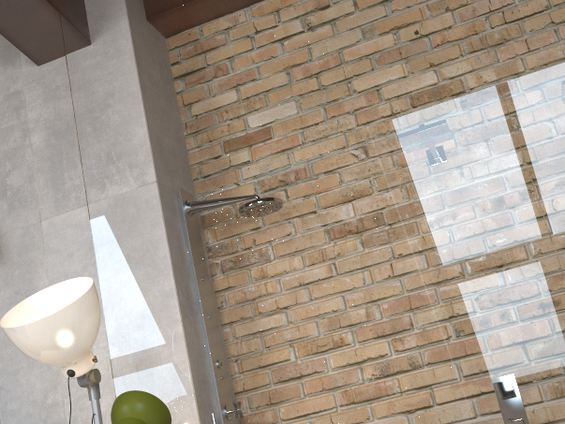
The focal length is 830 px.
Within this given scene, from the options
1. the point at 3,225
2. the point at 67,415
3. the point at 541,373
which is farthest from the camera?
the point at 3,225

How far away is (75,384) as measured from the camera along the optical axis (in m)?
3.41

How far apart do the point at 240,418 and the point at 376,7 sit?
4.46 feet

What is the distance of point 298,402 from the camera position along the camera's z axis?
2.45 m

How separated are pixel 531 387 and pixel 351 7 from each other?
1300 mm

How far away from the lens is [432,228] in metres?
2.44

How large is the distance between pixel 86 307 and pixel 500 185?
1211 millimetres

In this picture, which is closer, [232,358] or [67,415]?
[232,358]

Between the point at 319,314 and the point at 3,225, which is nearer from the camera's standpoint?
the point at 319,314

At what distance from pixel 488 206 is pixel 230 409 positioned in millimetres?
976

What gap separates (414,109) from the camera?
8.36ft

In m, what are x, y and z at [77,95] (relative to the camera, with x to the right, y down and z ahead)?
(-0.74, -0.42, 2.96)

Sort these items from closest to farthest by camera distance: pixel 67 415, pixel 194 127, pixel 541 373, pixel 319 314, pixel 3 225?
pixel 541 373
pixel 319 314
pixel 194 127
pixel 67 415
pixel 3 225

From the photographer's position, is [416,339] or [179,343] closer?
[416,339]

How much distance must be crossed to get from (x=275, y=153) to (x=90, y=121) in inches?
28.2

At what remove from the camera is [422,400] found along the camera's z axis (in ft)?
7.68

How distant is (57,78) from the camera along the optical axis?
380 centimetres

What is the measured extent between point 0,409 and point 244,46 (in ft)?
6.16

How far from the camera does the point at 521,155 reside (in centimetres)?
241

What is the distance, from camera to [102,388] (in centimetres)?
336

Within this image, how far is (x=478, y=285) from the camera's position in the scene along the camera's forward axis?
7.76 ft

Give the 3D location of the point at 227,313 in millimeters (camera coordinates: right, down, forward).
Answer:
(-172, 314, 2586)

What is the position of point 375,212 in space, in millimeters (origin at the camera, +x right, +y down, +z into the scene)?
(279, 3, 2509)
